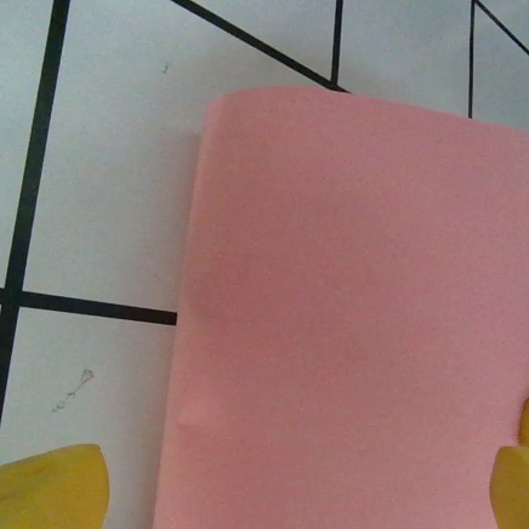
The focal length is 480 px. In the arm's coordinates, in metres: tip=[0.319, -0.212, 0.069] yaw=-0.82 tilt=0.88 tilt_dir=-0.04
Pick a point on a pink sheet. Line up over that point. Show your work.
Pink sheet: pixel (384, 291)
Going straight down, the gripper lands at: (212, 444)
Error right in the picture ≈ 0.037 m
Error up in the picture ≈ 0.038 m
Picture right, in the arm's axes = (cos(yaw), sin(yaw)) = (cos(-0.82), sin(-0.82)) = (0.682, -0.731)
Picture up, in the arm's axes = (-sin(yaw), cos(yaw)) = (0.731, 0.682)
Move = error right × picture right + error up × picture up = 0.037 × (0.682, -0.731) + 0.038 × (0.731, 0.682) = (0.053, -0.001) m
Target = tip + move = (0.319, -0.212) + (0.053, -0.001) = (0.372, -0.213) m
Distance to move = √(0.053² + (-0.001)²) = 0.053 m
Already lined up (within 0.02 m)? 0.053 ≥ 0.02, so no
